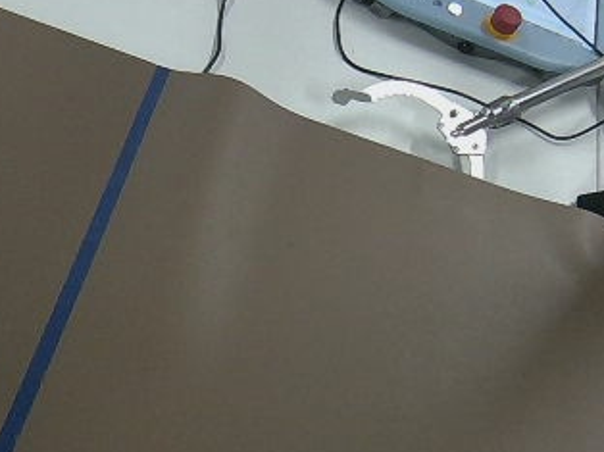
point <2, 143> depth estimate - 571 millimetres.
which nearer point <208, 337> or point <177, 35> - Point <208, 337>.
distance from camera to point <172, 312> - 533 millimetres.
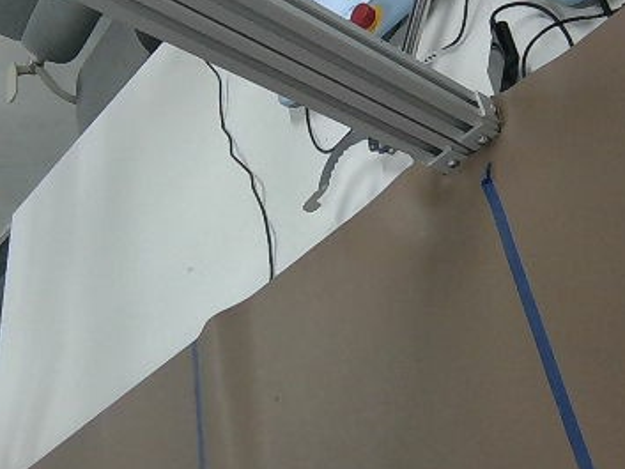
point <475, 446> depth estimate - 568 millimetres.
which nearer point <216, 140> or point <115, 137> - Point <216, 140>.
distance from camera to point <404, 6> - 879 millimetres.
